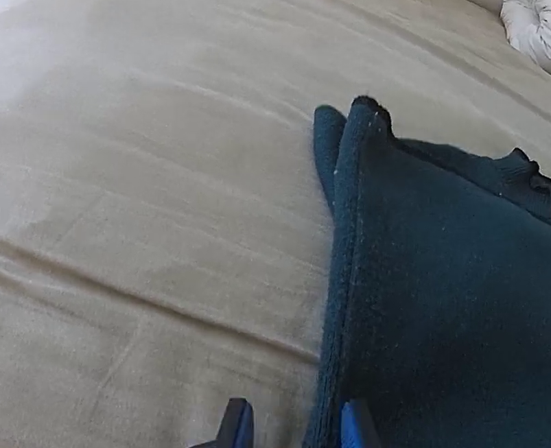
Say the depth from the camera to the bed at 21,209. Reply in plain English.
The distance from the camera to the bed at 21,209 is 15.0 centimeters.
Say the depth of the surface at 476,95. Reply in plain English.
The distance from the camera to the surface at 476,95 is 46.2 centimeters.
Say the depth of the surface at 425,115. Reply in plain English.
The distance from the camera to the surface at 425,115 is 34.4 centimeters.
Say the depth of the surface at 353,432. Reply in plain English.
The distance from the camera to the surface at 353,432 is 9.2 centimeters.
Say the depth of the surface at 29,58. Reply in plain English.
The distance from the camera to the surface at 29,58 is 23.2 centimeters.
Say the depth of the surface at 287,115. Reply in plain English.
The distance from the camera to the surface at 287,115 is 26.1 centimeters.
